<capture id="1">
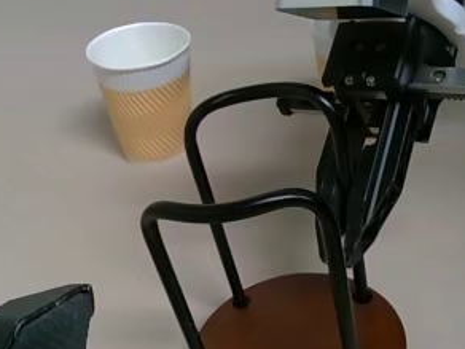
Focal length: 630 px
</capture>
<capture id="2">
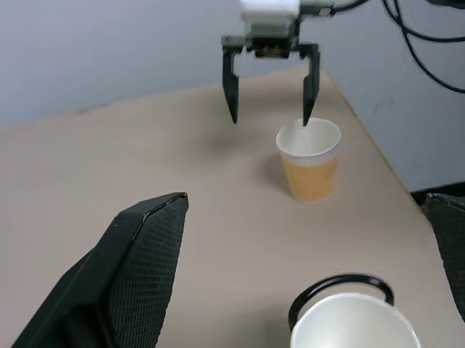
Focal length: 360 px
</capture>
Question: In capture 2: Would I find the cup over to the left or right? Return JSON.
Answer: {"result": "right"}

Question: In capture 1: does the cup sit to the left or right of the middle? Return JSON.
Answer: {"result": "left"}

